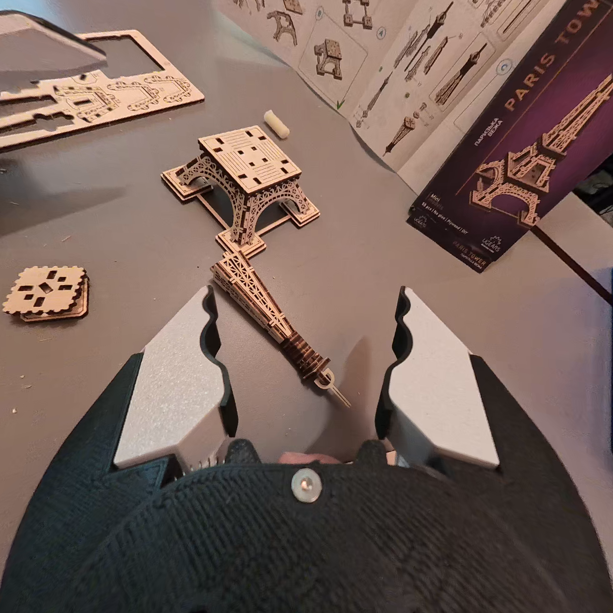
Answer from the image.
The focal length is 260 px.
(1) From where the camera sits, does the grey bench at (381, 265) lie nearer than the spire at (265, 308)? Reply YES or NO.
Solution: NO
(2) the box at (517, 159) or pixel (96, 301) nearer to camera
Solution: Pixel (96, 301)
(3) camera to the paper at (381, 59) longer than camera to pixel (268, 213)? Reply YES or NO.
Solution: YES
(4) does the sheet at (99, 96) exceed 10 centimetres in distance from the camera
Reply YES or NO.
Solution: YES
